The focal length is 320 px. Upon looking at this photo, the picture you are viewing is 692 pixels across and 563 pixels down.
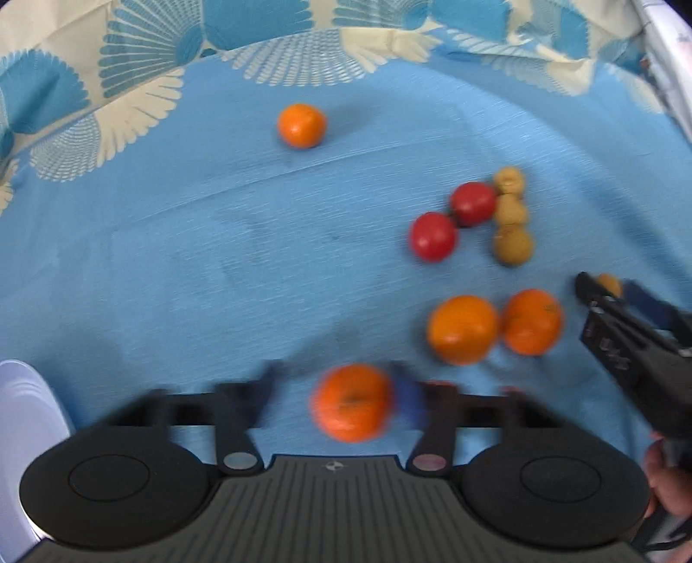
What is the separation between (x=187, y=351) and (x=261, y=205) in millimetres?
107

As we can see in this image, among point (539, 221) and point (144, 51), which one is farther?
point (144, 51)

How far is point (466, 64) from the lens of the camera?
0.957 ft

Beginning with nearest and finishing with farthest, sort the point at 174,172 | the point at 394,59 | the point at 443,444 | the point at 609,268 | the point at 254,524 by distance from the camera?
the point at 254,524
the point at 443,444
the point at 609,268
the point at 174,172
the point at 394,59

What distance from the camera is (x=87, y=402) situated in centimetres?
15.3

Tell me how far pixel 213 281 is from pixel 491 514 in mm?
183

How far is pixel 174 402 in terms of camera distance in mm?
80

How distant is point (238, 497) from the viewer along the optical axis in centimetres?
4.9

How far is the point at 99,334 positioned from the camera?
0.173 metres

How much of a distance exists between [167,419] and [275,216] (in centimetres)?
15.7

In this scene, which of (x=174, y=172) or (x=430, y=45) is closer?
(x=174, y=172)

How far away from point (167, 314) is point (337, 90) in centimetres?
24.4

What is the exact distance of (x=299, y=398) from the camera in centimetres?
15.7

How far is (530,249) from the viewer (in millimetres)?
177

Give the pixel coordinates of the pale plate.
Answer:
[26,433]

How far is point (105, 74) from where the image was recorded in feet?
0.798

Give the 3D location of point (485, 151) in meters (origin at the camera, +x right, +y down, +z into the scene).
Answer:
(0.121, -0.113, 0.227)

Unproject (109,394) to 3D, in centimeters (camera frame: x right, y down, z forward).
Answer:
(-14.2, 6.5, 15.6)
